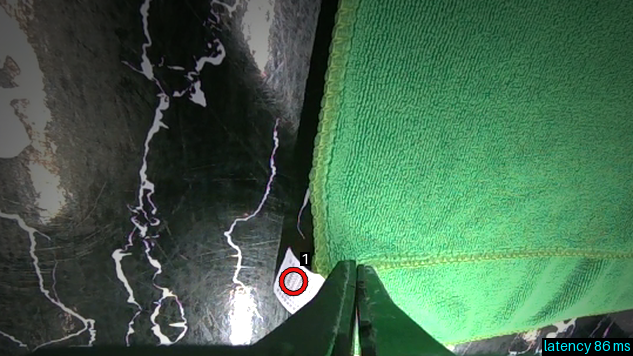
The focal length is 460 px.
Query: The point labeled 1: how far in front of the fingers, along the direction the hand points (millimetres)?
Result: 7 mm.
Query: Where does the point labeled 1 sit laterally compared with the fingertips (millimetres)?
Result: 23 mm left.
